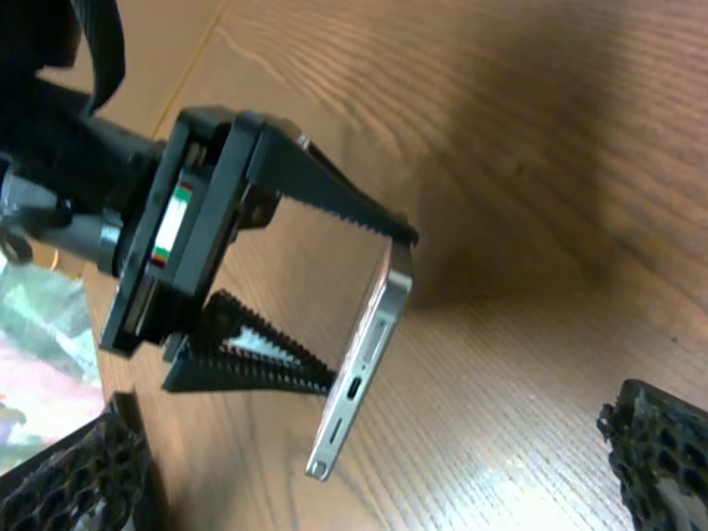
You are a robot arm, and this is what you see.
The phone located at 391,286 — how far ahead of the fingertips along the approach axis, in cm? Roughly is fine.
~5 centimeters.

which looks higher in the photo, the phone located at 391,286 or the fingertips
The phone located at 391,286.

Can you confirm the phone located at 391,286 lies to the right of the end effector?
Yes.

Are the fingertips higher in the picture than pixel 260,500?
Yes.

